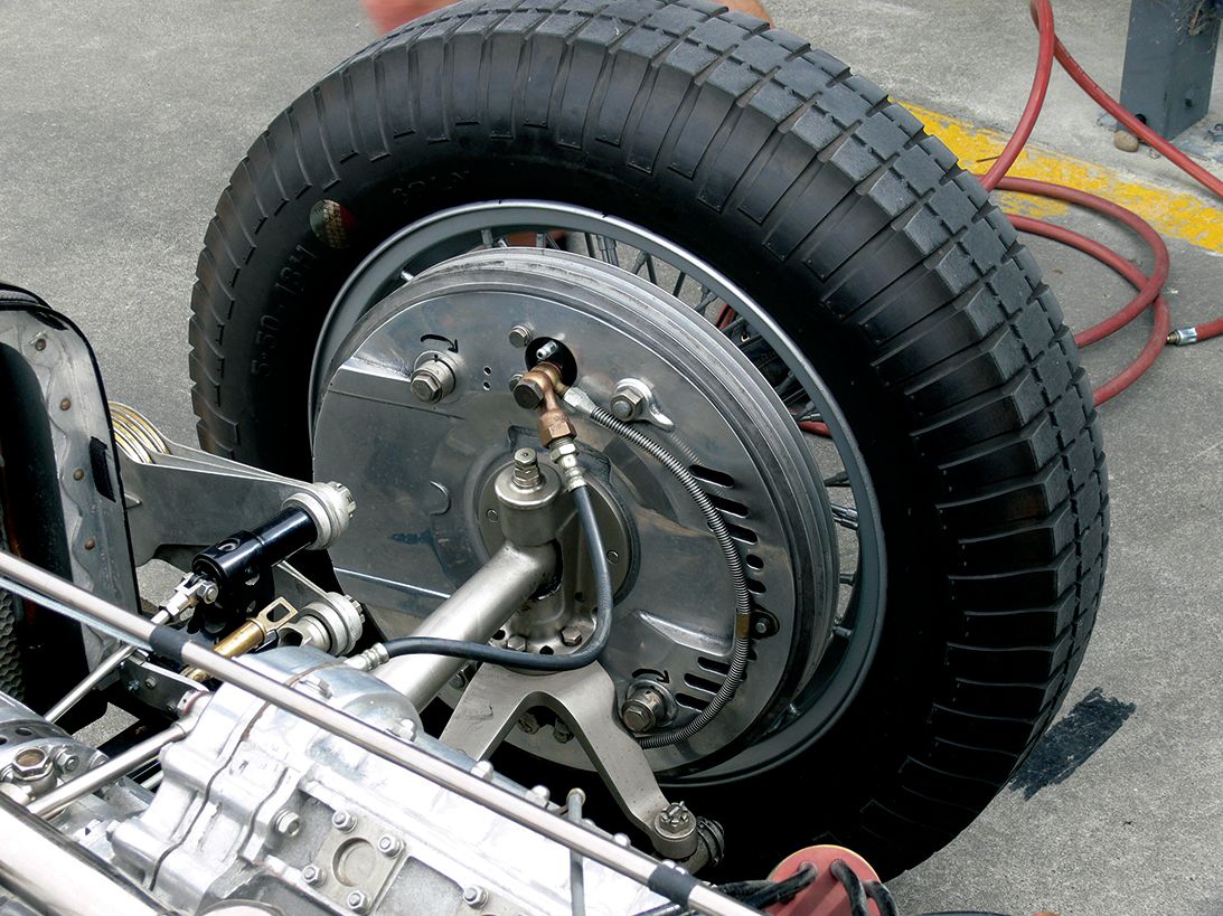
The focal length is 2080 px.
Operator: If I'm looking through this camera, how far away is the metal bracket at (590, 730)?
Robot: Approximately 1.53 metres.
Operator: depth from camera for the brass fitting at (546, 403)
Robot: Approximately 1.47 metres.
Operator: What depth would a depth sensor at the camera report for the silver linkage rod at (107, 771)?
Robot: Approximately 1.20 metres.
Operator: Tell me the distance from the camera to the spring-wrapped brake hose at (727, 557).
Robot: Approximately 1.49 metres.
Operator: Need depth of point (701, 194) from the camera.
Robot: Approximately 1.45 metres.
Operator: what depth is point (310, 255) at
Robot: Approximately 1.63 metres.
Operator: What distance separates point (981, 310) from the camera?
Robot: Approximately 1.42 metres.
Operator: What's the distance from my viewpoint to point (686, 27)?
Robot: Approximately 1.49 metres.
